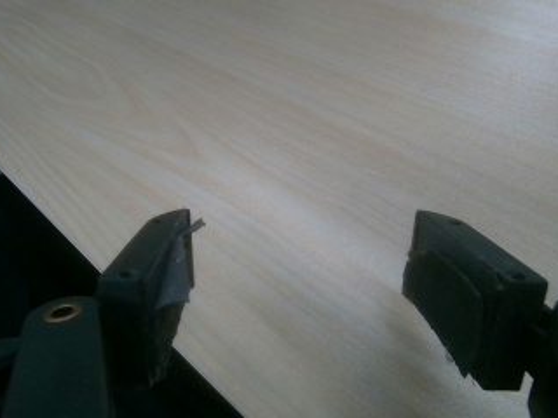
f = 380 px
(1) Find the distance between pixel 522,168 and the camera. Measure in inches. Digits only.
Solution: 5.5
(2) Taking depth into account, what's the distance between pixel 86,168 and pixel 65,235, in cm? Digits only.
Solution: 3.5
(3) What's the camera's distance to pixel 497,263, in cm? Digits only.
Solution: 6.9
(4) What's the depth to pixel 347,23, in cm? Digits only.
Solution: 19.8
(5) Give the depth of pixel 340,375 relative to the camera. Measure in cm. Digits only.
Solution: 11.5
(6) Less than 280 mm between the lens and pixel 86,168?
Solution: yes
